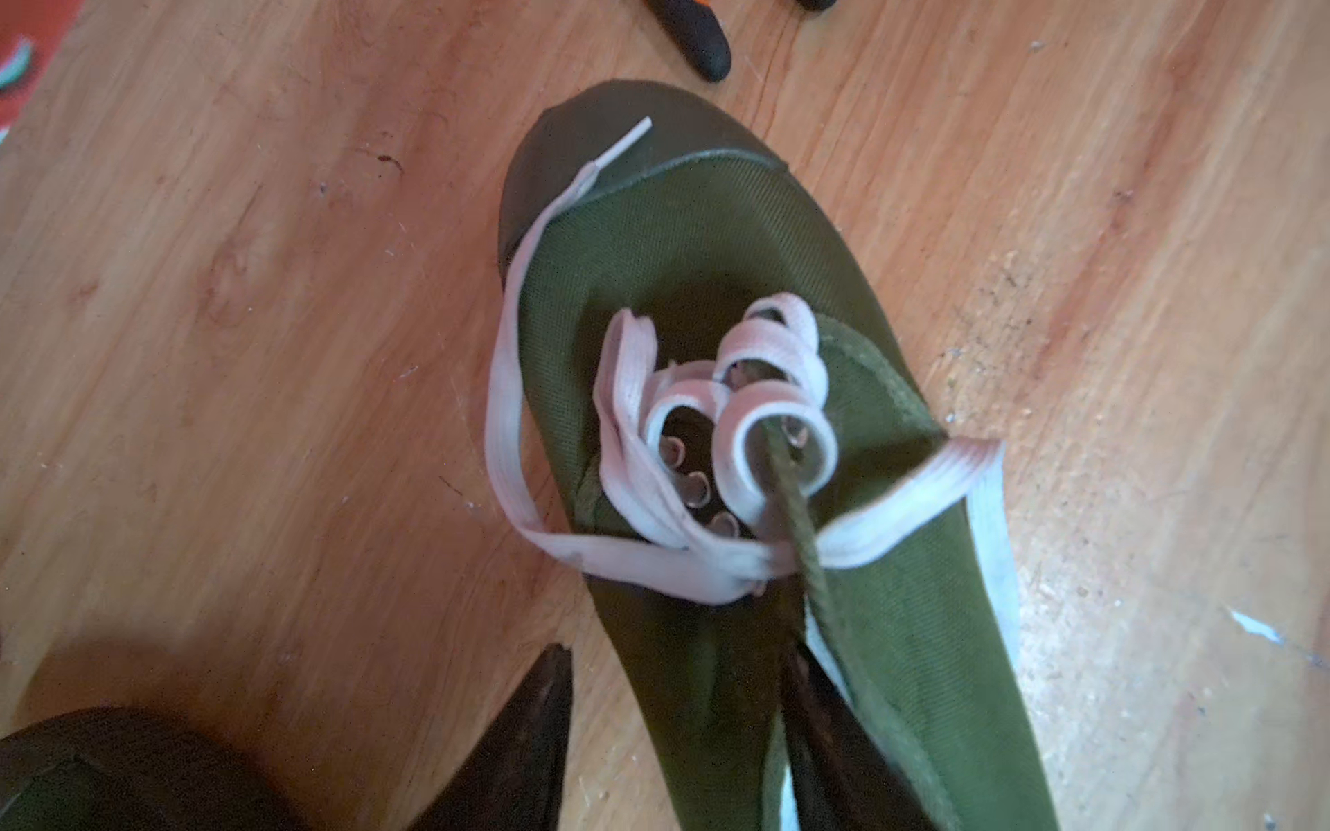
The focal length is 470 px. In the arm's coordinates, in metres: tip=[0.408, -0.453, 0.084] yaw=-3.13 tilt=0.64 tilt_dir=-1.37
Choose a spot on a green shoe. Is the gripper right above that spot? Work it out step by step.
Green shoe: pixel (690, 217)
Going straight down, the gripper lands at: (700, 594)
Offset right in the image ≈ 0.004 m
Offset up in the image ≈ 0.097 m
Image right, in the arm's axes = (cos(yaw), sin(yaw)) = (cos(-3.13), sin(-3.13)) = (-1.000, -0.012)
Image up, in the arm's axes = (-sin(yaw), cos(yaw)) = (0.012, -1.000)
Move = offset right × image right + offset up × image up = 0.004 × (-1.000, -0.012) + 0.097 × (0.012, -1.000) = (-0.003, -0.097) m
Target = tip + move = (0.408, -0.453) + (-0.003, -0.097) = (0.405, -0.550) m
Distance to move = √((-0.003)² + (-0.097)²) = 0.097 m
Lined up (within 0.02 m)? 0.097 ≥ 0.02, so no
